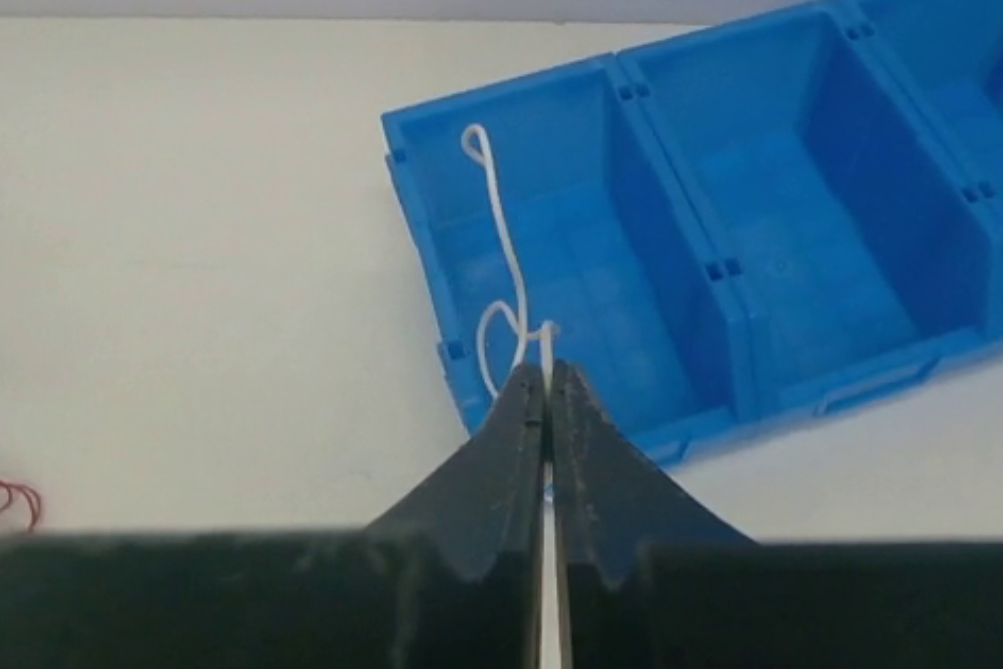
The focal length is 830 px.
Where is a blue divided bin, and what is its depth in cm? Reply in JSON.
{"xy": [804, 209], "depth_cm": 58.7}
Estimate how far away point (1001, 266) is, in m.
0.45
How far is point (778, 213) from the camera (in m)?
0.59
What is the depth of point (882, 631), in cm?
3.1
